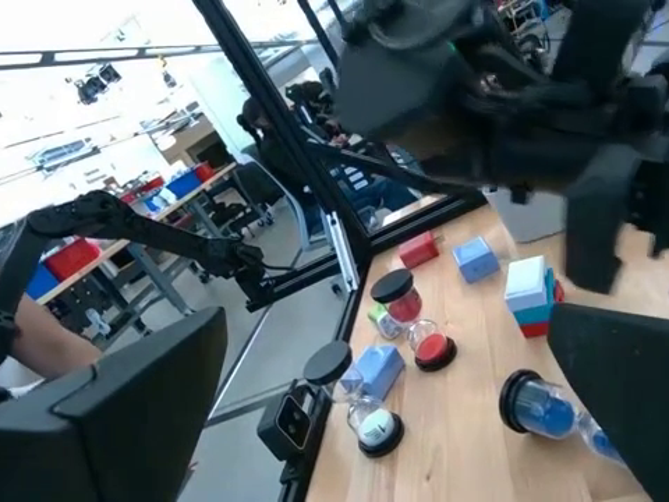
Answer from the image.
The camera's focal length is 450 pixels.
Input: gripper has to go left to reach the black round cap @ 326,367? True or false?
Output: true
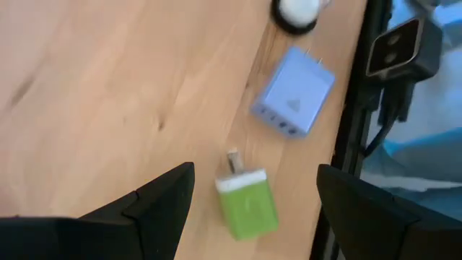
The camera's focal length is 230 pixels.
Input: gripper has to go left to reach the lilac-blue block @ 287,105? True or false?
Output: false
